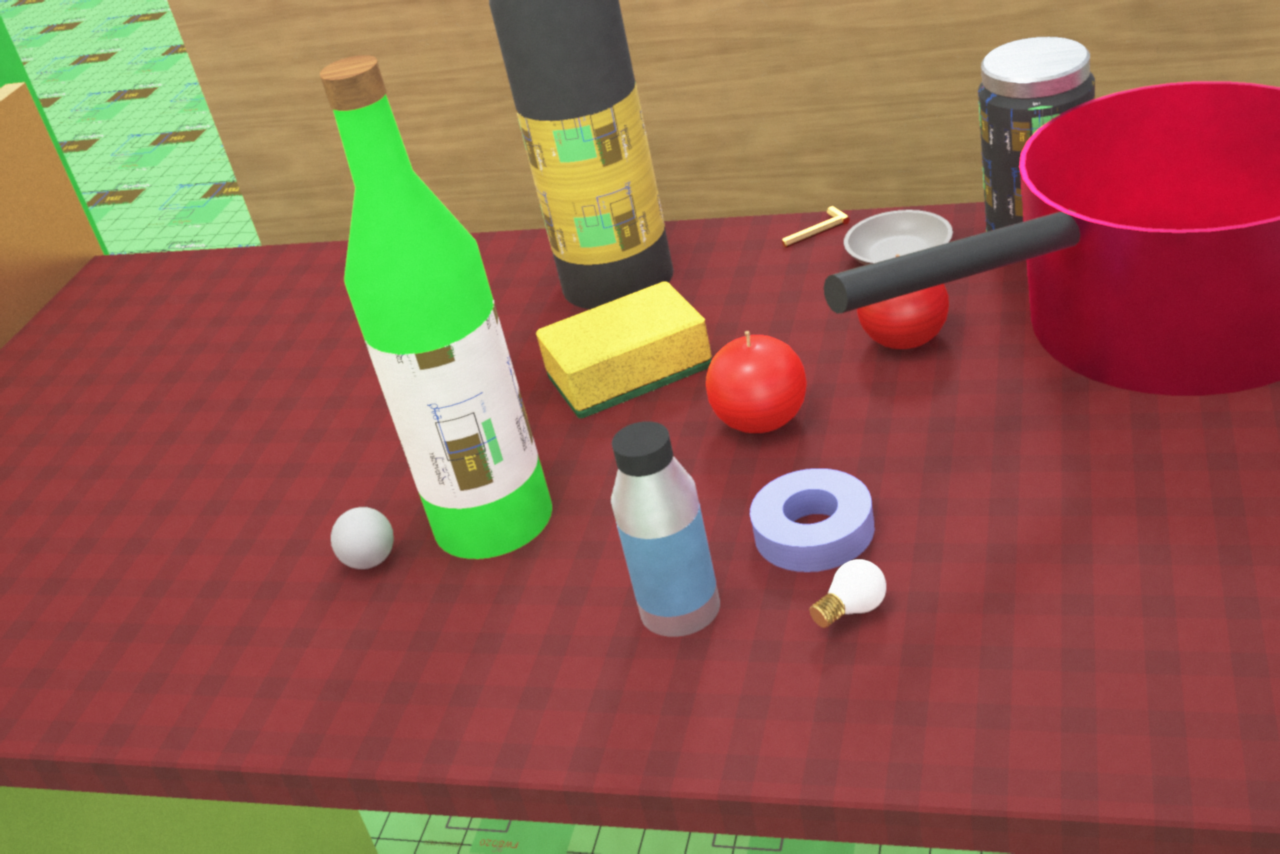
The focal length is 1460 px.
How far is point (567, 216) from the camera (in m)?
1.056
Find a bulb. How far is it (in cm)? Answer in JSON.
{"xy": [850, 592], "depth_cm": 76.7}
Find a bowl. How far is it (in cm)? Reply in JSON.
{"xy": [896, 235], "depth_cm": 109.6}
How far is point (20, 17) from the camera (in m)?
5.512
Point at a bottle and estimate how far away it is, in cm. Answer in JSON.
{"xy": [662, 533], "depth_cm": 75.4}
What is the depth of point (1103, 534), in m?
0.798
